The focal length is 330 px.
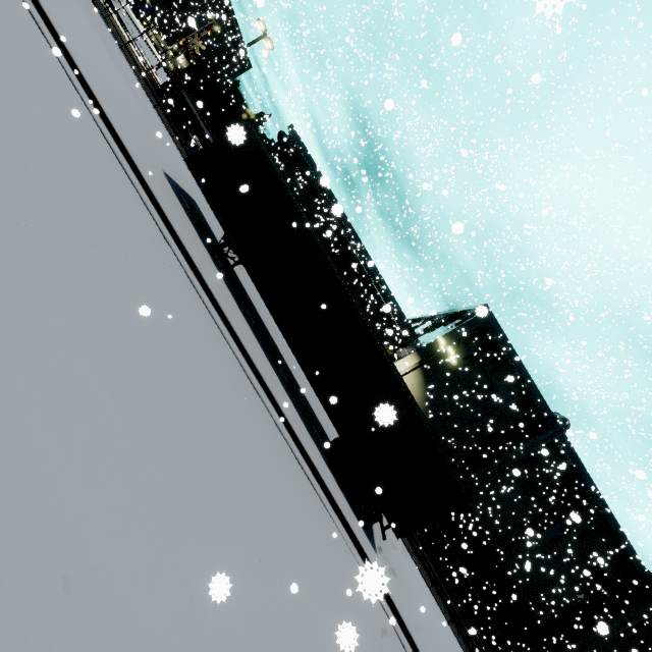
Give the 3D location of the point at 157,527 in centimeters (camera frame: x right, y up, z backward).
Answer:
(-191, -227, -369)

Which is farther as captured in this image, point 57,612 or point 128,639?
point 128,639

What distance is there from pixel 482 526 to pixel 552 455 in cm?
929

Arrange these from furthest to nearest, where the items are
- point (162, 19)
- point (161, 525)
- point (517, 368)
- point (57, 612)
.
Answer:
point (162, 19) > point (517, 368) > point (161, 525) > point (57, 612)

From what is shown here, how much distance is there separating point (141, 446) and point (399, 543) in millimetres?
17248

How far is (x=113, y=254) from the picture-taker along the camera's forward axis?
6.06 metres

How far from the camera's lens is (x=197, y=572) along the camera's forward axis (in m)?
3.87

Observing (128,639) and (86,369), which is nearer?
(128,639)

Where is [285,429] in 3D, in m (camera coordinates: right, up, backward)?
(-1.19, -3.07, -9.66)

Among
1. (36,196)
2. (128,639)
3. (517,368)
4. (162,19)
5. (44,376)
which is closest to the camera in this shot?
(128,639)

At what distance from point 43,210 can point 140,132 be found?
9.19 meters

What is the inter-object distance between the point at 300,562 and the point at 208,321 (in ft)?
19.5

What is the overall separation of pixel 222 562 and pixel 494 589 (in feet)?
124

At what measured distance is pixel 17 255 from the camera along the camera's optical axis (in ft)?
12.9

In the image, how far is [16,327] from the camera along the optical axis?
11.2 feet

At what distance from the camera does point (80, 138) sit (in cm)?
750

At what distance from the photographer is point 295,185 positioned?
137 feet

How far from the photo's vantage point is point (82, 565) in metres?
2.77

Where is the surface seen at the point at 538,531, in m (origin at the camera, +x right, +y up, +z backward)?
(19.63, -18.97, -30.12)

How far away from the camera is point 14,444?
2787 mm

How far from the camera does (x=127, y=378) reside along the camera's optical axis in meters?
4.56

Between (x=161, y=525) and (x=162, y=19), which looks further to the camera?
(x=162, y=19)

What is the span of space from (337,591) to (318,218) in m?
39.3
